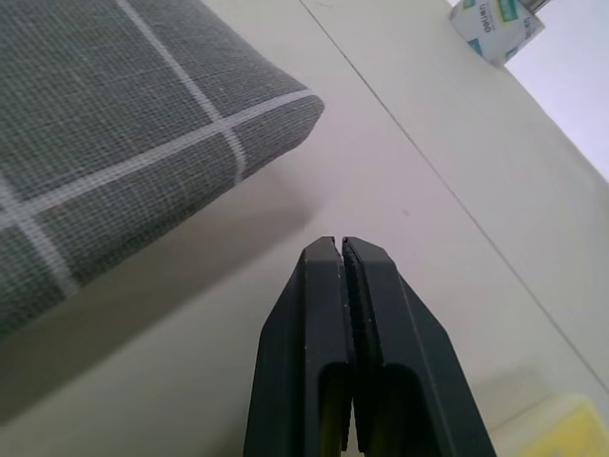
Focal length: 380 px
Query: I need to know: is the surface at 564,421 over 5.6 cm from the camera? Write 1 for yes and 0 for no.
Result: 1
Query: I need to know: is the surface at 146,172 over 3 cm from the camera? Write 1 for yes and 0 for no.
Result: 1
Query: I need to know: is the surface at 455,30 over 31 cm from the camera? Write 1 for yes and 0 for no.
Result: 1
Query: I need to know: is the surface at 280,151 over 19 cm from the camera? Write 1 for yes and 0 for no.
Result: 0
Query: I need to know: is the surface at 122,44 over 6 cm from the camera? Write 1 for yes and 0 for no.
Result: 1
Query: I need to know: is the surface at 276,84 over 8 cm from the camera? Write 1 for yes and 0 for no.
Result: 1
